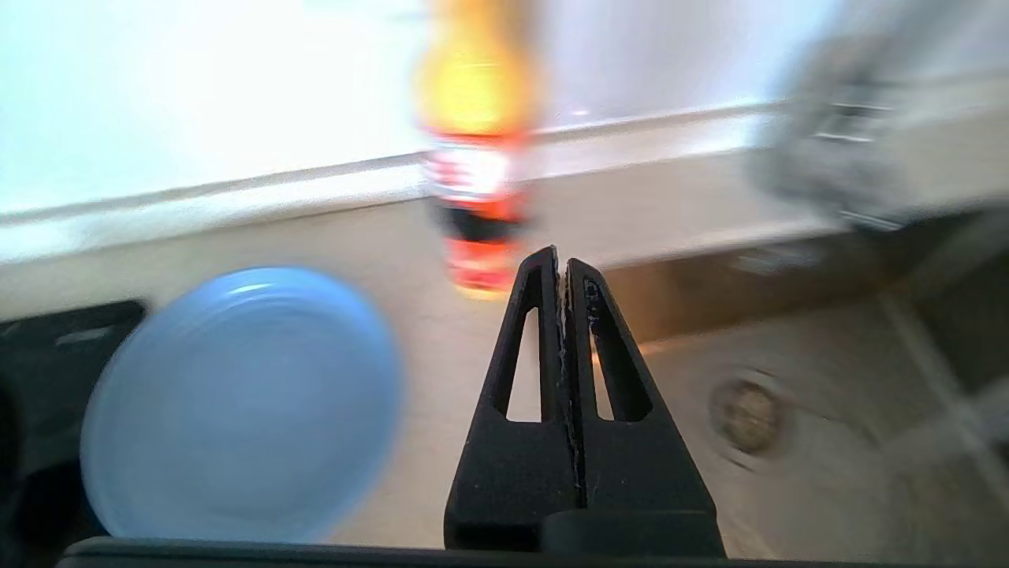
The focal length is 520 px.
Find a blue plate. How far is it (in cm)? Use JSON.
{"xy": [236, 402], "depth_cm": 35.8}
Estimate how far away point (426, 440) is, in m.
0.347
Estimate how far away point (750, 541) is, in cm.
45.5
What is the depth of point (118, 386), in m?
0.344
